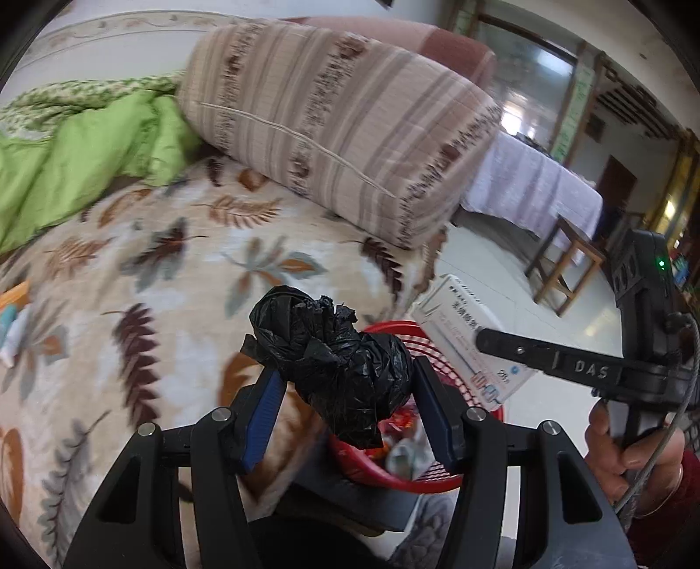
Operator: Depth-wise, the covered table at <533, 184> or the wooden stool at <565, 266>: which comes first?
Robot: The wooden stool
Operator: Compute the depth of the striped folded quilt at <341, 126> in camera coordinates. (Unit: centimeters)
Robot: 39.4 centimeters
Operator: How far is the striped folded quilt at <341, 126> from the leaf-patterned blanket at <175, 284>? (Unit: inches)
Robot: 14.0 inches
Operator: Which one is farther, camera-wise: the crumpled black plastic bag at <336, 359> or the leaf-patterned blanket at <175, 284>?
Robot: The leaf-patterned blanket
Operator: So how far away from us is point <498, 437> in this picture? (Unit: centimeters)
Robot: 6.2 centimeters
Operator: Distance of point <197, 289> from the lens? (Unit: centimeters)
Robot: 29.7 centimeters
